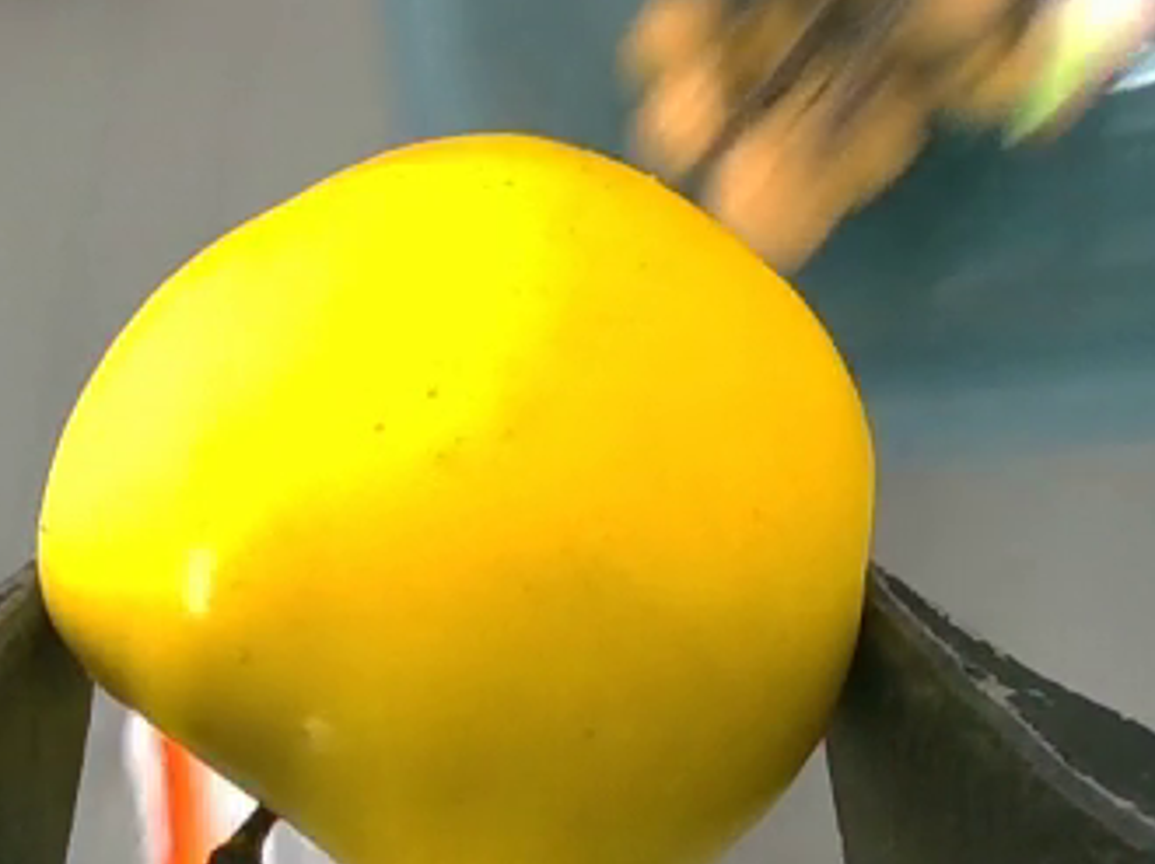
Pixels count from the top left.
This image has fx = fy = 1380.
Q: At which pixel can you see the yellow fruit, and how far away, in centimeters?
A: [463, 456], 10.7cm
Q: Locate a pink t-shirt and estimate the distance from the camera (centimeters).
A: I can't spot any pink t-shirt.
